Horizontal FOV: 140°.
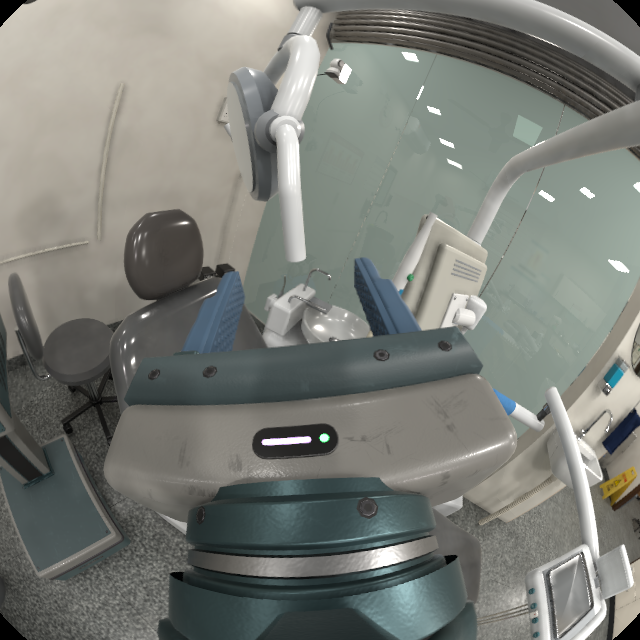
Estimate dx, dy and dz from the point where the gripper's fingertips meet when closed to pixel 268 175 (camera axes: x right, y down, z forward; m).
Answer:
(-0.044, -0.136, 0.098)

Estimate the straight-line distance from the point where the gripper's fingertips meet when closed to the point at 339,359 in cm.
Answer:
9.8

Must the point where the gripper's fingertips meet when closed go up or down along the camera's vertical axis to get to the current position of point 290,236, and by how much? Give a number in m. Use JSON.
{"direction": "up", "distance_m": 0.042}

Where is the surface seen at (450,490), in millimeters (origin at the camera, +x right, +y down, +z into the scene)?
(35, 45, 53)

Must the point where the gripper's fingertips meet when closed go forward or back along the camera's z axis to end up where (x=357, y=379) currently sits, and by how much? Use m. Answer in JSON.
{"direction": "back", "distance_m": 0.094}

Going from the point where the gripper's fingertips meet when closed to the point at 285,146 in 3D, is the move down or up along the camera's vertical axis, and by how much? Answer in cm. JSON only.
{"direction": "up", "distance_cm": 11.1}

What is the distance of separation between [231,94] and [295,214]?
0.759 ft

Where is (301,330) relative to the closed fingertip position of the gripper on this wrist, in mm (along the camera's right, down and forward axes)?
(-54, 65, 798)

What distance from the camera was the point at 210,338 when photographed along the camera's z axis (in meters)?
0.104

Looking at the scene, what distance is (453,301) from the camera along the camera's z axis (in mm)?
490

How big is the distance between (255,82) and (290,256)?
201 mm

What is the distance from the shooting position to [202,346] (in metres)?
0.099

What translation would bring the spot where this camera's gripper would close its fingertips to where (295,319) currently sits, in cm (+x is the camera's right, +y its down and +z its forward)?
(-7.3, 2.5, 76.3)

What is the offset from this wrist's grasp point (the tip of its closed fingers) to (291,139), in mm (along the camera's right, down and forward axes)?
(-9, -118, 13)

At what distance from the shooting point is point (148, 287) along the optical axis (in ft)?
1.272

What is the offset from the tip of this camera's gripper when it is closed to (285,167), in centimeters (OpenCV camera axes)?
(-1.3, -9.2, 1.8)

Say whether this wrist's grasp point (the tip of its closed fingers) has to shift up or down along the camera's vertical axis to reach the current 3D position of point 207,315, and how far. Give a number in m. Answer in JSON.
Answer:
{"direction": "down", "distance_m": 0.024}

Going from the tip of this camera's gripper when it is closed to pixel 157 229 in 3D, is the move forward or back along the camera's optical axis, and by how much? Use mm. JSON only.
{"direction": "forward", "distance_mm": 214}

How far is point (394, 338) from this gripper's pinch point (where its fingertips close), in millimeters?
96

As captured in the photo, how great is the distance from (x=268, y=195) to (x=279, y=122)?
0.127 meters
